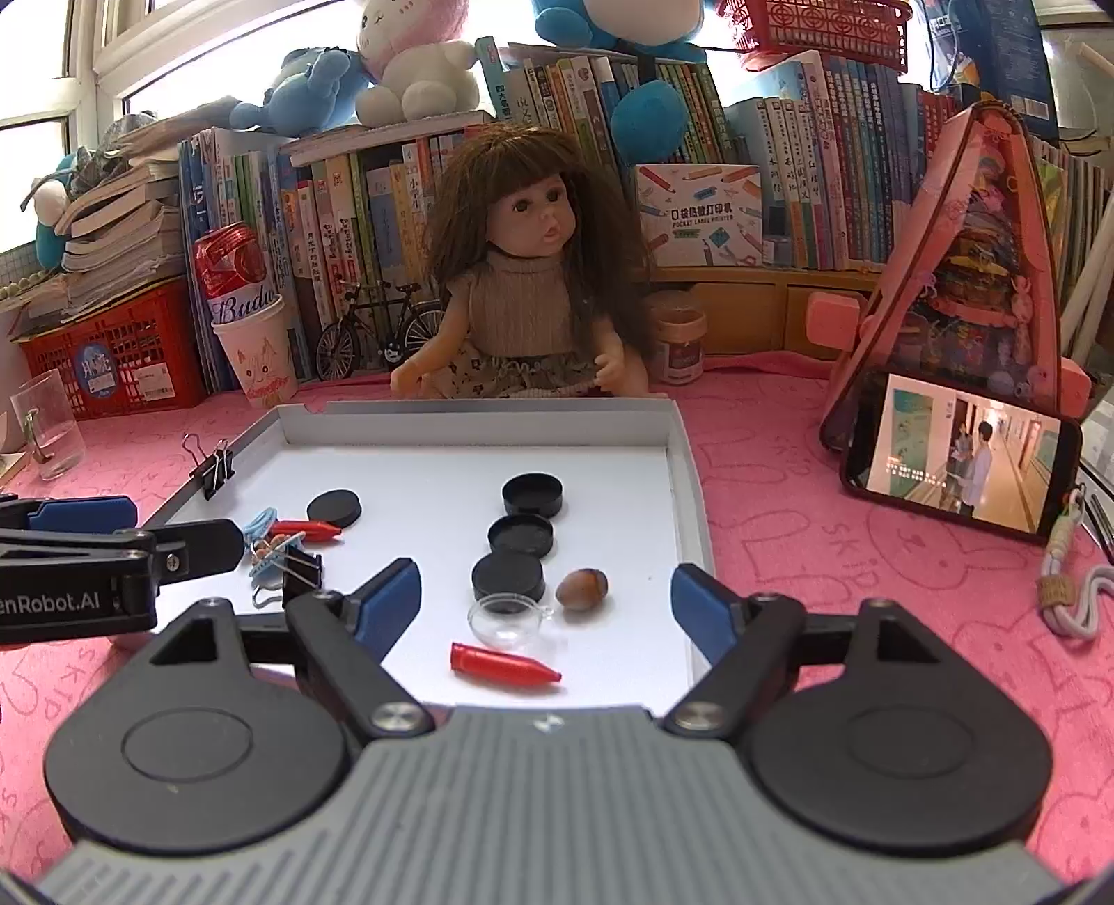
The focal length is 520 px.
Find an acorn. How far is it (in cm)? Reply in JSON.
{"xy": [582, 589], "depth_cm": 21.9}
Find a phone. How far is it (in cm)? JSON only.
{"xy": [961, 463], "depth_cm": 24.1}
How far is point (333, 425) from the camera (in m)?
0.371
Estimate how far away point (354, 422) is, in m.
0.367
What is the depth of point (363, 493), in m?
0.315
